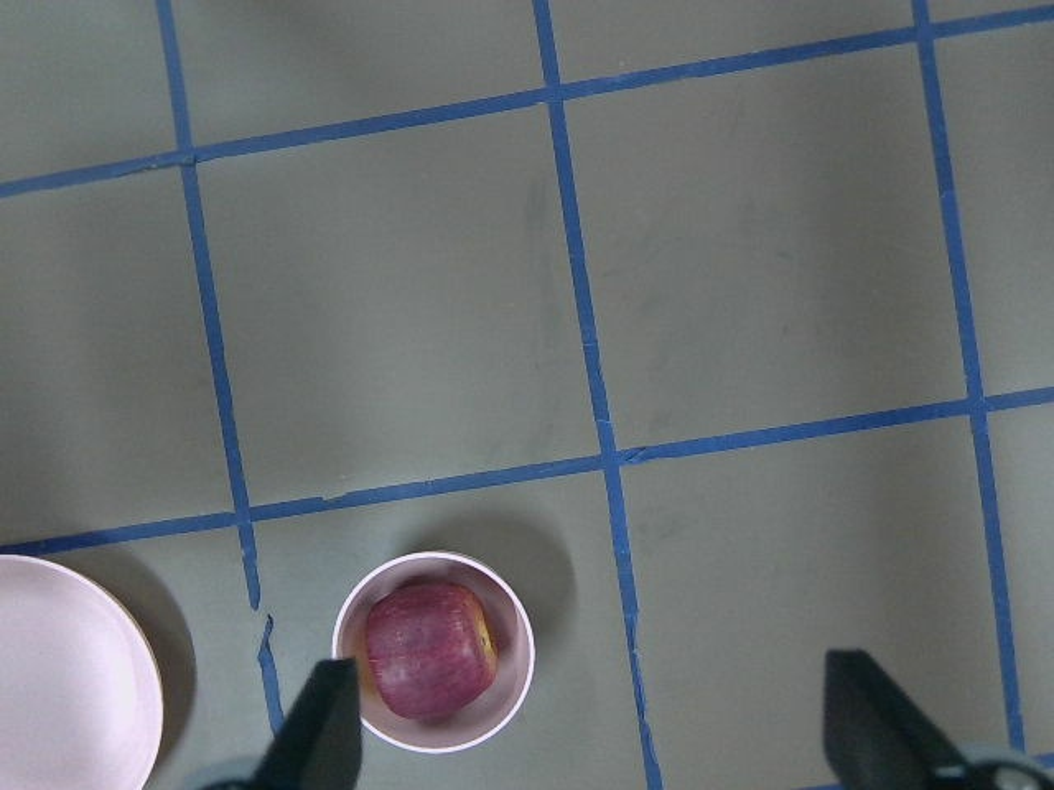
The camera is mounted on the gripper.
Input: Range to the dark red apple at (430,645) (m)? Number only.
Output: 0.437
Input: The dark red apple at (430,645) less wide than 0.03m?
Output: No.
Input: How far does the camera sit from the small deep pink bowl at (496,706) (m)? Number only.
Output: 0.464
